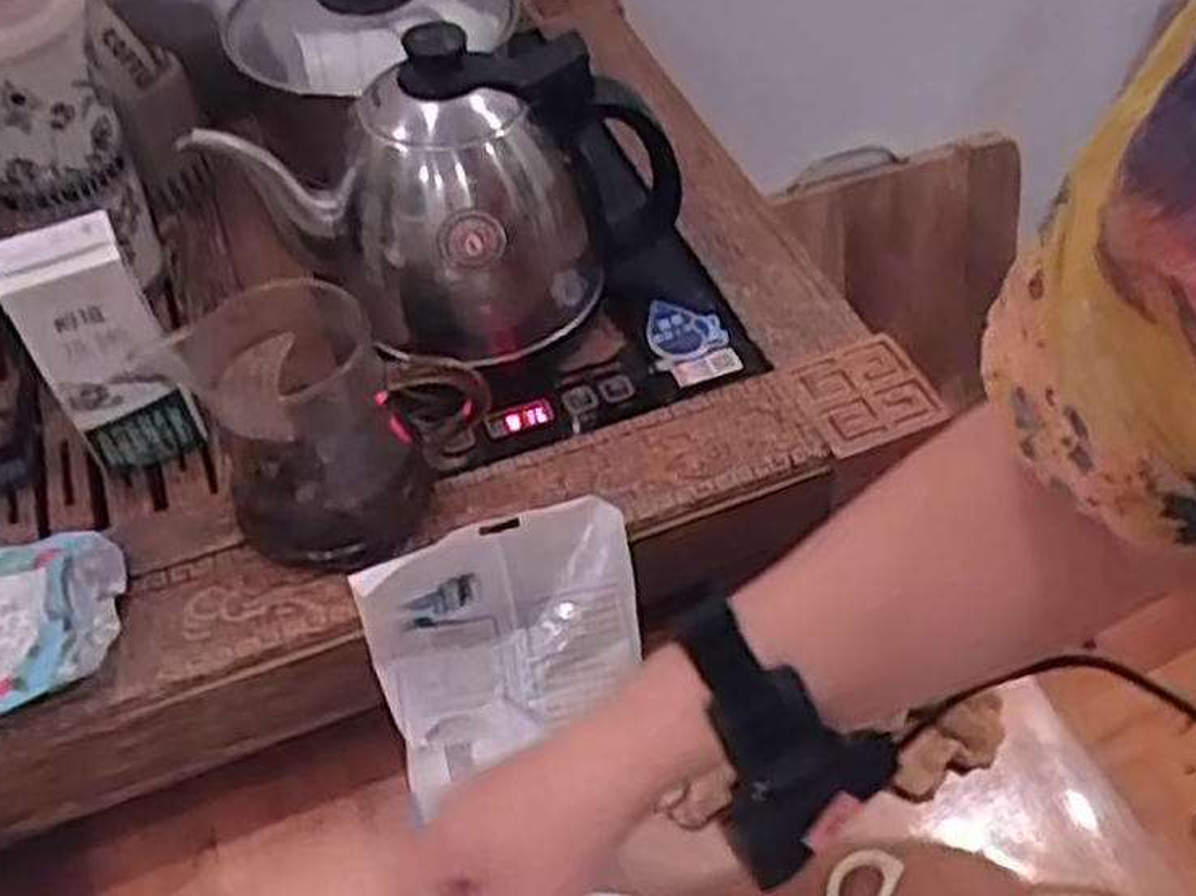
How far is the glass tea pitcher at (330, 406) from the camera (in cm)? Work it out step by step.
Endpoints: (143, 352), (422, 527)
Actual size ≈ 14.5 cm
Size in the image = √((422 - 143)² + (527 - 352)²) = 329 px
Focal length ≈ 1180 px
Depth = focal length · actual size / size in the image = 1180 · 14.5 / 329 = 52.0 cm
